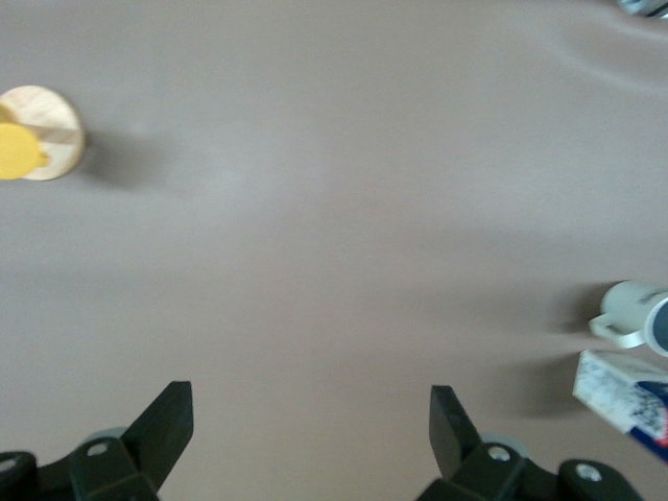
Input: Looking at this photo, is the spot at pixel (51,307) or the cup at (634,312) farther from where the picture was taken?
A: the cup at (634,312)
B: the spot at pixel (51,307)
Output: B
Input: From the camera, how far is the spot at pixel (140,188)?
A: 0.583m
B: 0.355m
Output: A
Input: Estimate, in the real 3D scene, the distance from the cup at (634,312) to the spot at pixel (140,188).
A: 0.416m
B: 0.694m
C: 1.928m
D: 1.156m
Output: B
